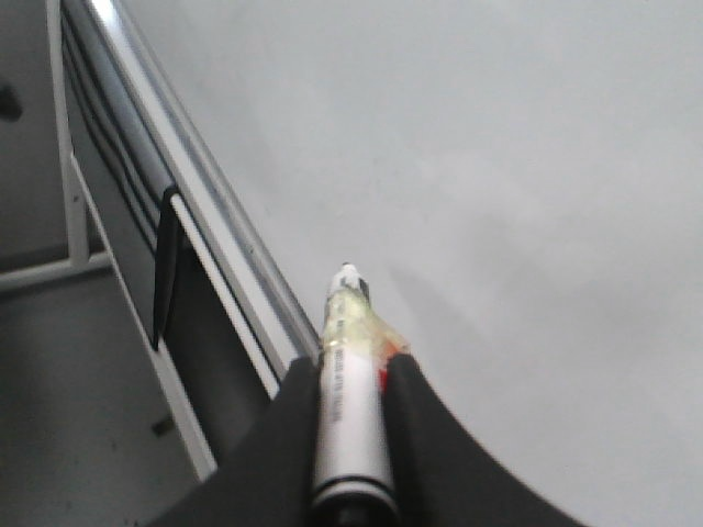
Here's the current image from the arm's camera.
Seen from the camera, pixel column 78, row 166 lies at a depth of 911 mm.
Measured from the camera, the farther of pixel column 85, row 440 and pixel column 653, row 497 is pixel column 85, row 440.
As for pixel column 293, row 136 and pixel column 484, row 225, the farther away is pixel column 293, row 136.
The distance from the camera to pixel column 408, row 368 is 106 mm.
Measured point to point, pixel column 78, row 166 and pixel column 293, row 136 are 749 mm apart.
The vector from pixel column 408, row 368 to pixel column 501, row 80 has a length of 120 mm.
